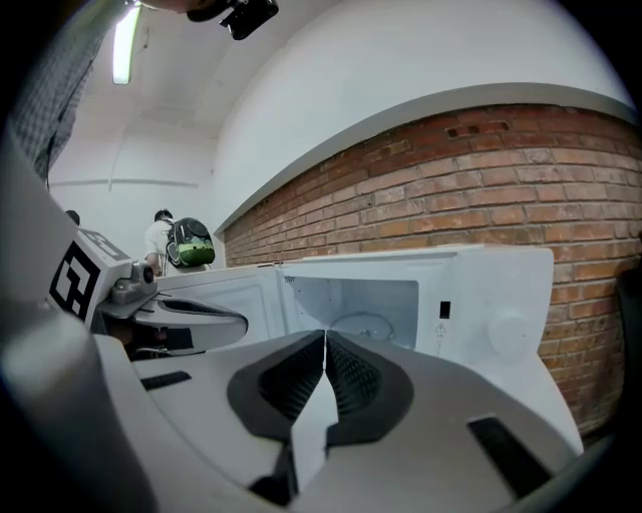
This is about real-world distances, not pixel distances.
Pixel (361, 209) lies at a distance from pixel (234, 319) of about 55.6 centimeters.
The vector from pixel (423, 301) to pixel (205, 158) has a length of 296.2 centimeters.
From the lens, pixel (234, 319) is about 12.6 centimeters away.
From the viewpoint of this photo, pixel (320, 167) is 69.3 centimeters away.
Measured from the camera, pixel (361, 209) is 57.0 centimeters away.
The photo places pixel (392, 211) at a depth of 48.9 centimeters.
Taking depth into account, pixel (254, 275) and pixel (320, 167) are 62.8 centimeters apart.
